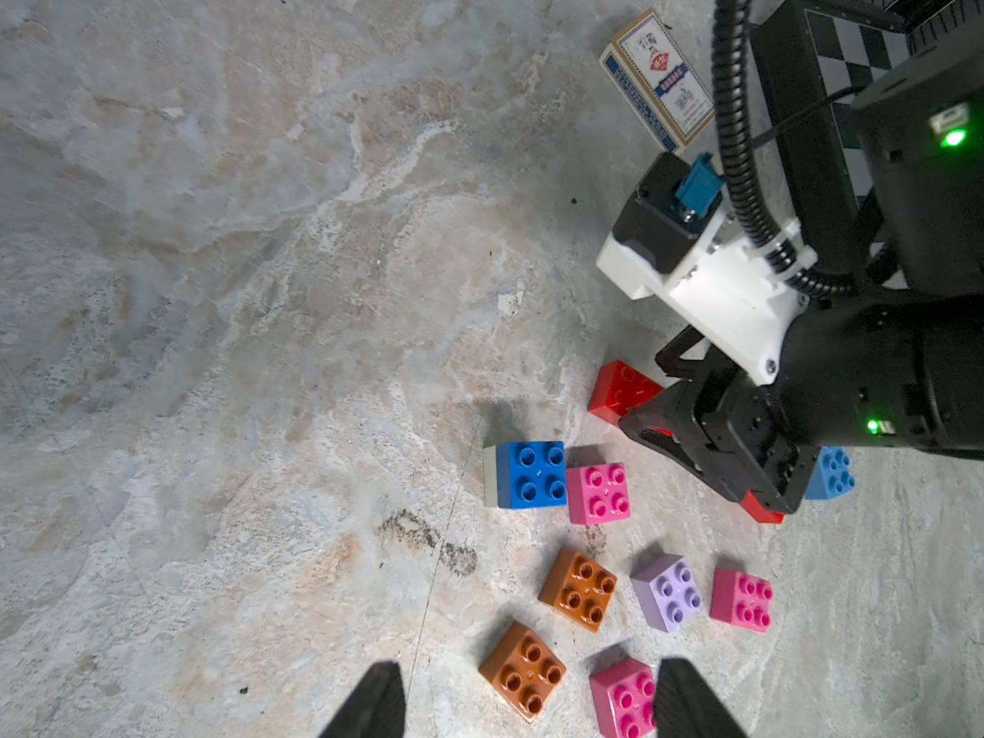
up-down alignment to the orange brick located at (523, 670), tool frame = Down by 14 cm
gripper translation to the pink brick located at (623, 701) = Right by 5 cm, down by 17 cm and forward by 11 cm
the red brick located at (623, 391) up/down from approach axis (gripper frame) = Down by 4 cm
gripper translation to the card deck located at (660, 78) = Right by 10 cm, up by 13 cm and forward by 38 cm
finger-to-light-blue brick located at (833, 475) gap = 38 cm
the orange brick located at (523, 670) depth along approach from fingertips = 10 cm
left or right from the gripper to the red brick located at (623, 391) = Right
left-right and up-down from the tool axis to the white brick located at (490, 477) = Left by 2 cm and down by 7 cm
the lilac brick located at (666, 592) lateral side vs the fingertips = Right
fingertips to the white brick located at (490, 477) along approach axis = 16 cm
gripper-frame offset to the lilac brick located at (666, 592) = Right by 8 cm, down by 14 cm and forward by 15 cm
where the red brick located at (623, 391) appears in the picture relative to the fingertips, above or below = Above
